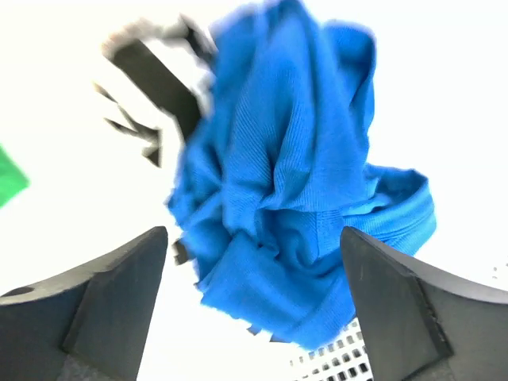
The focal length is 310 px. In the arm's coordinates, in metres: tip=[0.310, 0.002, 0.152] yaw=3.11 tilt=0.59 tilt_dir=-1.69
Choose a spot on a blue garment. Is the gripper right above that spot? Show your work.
Blue garment: at (275, 176)
Spot straight below the gripper: (249, 204)
Error right in the image ≈ 0.016 m
Error up in the image ≈ 0.017 m
Image right, in the arm's axes = (cos(yaw), sin(yaw)) = (cos(3.11), sin(3.11)) = (-1.000, 0.032)
Image up, in the arm's axes = (-sin(yaw), cos(yaw)) = (-0.032, -1.000)
Move = error right × image right + error up × image up = 0.016 × (-1.000, 0.032) + 0.017 × (-0.032, -1.000) = (-0.017, -0.016) m
New position = tip + move = (0.310, 0.002) + (-0.017, -0.016) = (0.293, -0.014) m
Length of the move = √((-0.017)² + (-0.016)²) = 0.023 m
Lined up (within 0.02 m)? 0.023 ≥ 0.02, so no
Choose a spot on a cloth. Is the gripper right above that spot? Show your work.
Cloth: at (13, 180)
Spot straight below the gripper: (249, 204)
Error right in the image ≈ -0.214 m
Error up in the image ≈ -0.005 m, ignoring height (the point only appears above the landing spot because of the viewpoint)
Image right, in the arm's axes = (cos(yaw), sin(yaw)) = (cos(3.11), sin(3.11)) = (-1.000, 0.032)
Image up, in the arm's axes = (-sin(yaw), cos(yaw)) = (-0.032, -1.000)
Move = error right × image right + error up × image up = -0.214 × (-1.000, 0.032) + (-0.005) × (-0.032, -1.000) = (0.214, -0.002) m
New position = tip + move = (0.310, 0.002) + (0.214, -0.002) = (0.524, 0.000) m
Length of the move = √(0.214² + (-0.002)²) = 0.214 m
Lined up (within 0.02 m)? 0.214 ≥ 0.02, so no
